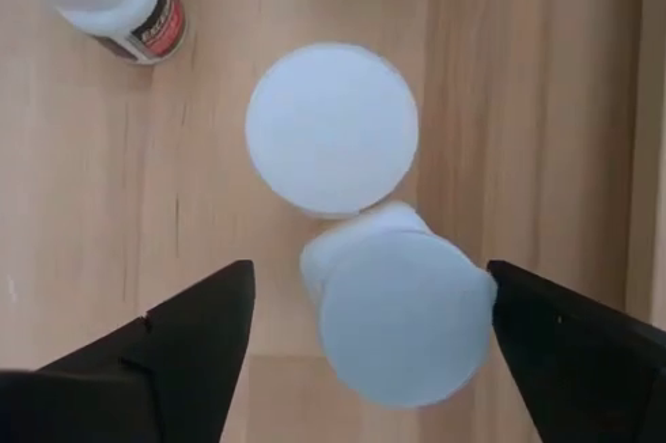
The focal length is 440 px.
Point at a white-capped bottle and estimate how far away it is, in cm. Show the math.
Location: (404, 321)
Endpoints: (321, 346), (479, 267)
Size in pixels = sqrt((479 - 321)^2 + (346 - 267)^2) = 177 px
Actual size: about 3.8 cm
Depth = focal length * actual size / size in pixels = 440 * 3.8 / 177 = 9.4 cm
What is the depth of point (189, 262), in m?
0.177
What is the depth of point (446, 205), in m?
0.180
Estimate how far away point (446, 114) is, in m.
0.181
